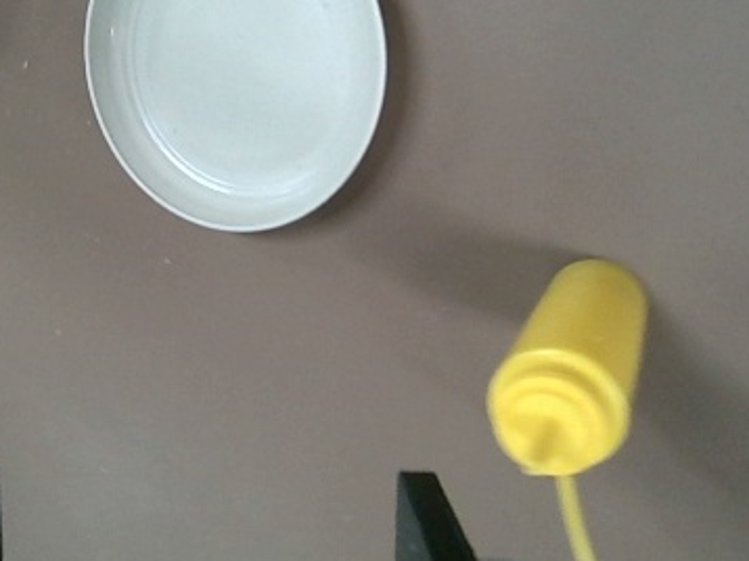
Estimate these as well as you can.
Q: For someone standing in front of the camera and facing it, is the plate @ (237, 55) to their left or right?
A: right
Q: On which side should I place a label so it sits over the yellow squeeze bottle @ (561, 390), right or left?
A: right
